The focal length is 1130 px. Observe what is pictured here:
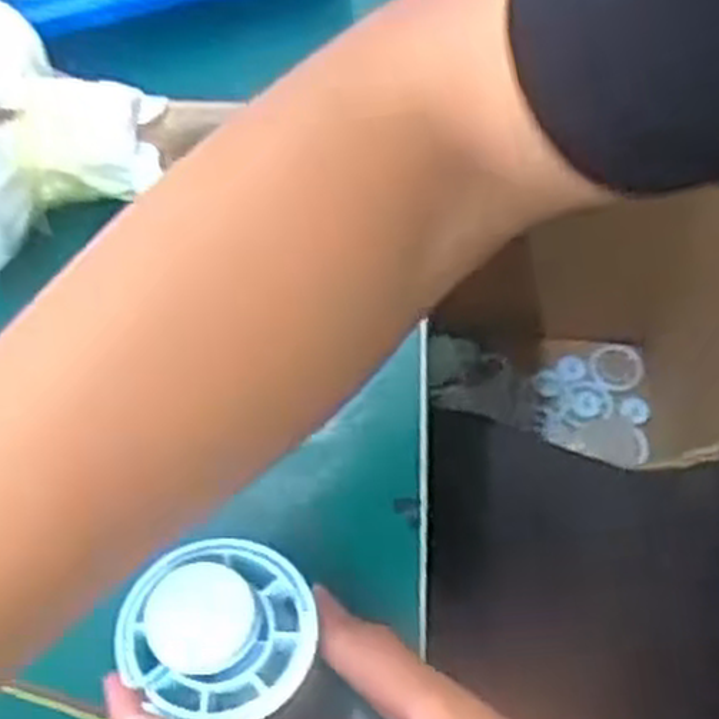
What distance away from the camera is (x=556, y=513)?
0.535 meters

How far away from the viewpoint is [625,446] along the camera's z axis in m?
1.156

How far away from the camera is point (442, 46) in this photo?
26.9cm

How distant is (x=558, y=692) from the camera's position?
43.3 centimetres

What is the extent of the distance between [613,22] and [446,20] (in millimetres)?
41

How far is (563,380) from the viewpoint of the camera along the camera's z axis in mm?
1211

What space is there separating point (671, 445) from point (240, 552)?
0.924m

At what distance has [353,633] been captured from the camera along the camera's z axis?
0.323 m

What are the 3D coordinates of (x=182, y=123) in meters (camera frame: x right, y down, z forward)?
(-0.065, -0.085, 0.429)

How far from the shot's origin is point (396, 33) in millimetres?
283

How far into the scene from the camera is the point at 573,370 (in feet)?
3.961

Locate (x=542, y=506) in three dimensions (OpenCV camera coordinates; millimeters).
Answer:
(89, 72, 540)

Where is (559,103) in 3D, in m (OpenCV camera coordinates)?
(0.045, -0.057, 0.259)

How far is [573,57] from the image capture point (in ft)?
0.840
